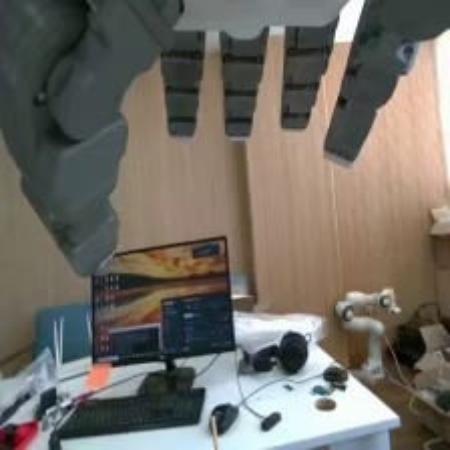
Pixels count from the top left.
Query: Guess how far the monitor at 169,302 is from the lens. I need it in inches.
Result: I'd say 40.0 inches.
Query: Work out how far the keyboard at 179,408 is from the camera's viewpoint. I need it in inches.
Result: About 32.6 inches.
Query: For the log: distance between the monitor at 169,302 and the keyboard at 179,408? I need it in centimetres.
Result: approx 28.6 centimetres
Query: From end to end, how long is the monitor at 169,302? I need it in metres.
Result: around 0.513 metres
